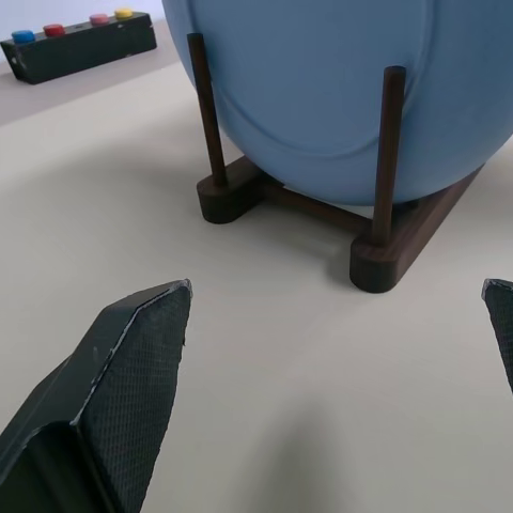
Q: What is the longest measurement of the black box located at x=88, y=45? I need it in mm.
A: About 174 millimeters.
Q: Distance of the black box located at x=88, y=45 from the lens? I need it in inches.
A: About 19.3 inches.
